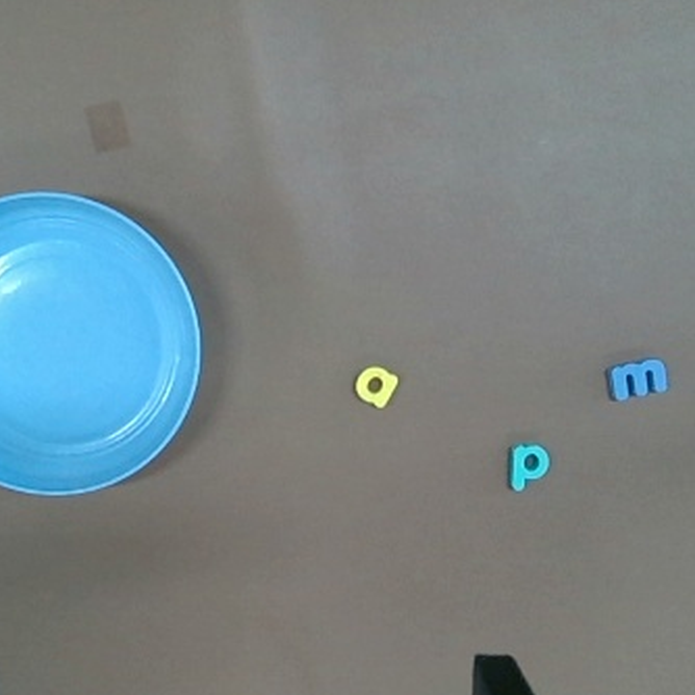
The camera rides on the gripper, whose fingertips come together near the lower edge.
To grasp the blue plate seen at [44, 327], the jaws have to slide left.
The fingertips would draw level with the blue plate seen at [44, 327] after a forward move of 38.1 cm.
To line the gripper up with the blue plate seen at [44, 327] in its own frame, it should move 15.4 cm left and 5.7 cm up.
